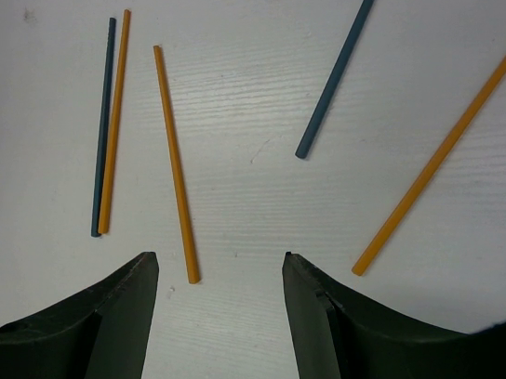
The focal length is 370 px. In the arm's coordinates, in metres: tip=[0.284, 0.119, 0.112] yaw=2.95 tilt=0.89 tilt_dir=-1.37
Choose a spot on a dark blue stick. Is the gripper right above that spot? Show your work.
Dark blue stick: pixel (354, 33)
Where the gripper would land: (291, 232)
Offset right in the image ~ 0.040 m
Offset up in the image ~ 0.123 m
Image right, in the arm's axes = (cos(yaw), sin(yaw)) = (cos(2.95), sin(2.95)) = (-0.982, 0.190)
Image up, in the arm's axes = (-sin(yaw), cos(yaw)) = (-0.190, -0.982)
Move = offset right * image right + offset up * image up = 0.040 * (-0.982, 0.190) + 0.123 * (-0.190, -0.982) = (-0.063, -0.113) m
New position = tip + move = (0.284, 0.119) + (-0.063, -0.113) = (0.221, 0.006) m
Length of the move = sqrt((-0.063)**2 + (-0.113)**2) = 0.129 m
Lined up (within 0.02 m)? 0.129 >= 0.02, so no
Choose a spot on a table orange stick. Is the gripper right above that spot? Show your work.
Table orange stick: pixel (172, 141)
Where the gripper would land: (291, 232)
Offset right in the image ~ -0.091 m
Offset up in the image ~ 0.067 m
Image right, in the arm's axes = (cos(yaw), sin(yaw)) = (cos(2.95), sin(2.95)) = (-0.982, 0.190)
Image up, in the arm's axes = (-sin(yaw), cos(yaw)) = (-0.190, -0.982)
Move = offset right * image right + offset up * image up = -0.091 * (-0.982, 0.190) + 0.067 * (-0.190, -0.982) = (0.077, -0.083) m
New position = tip + move = (0.284, 0.119) + (0.077, -0.083) = (0.361, 0.036) m
Length of the move = sqrt(0.077**2 + (-0.083)**2) = 0.113 m
Lined up (within 0.02 m)? 0.113 >= 0.02, so no
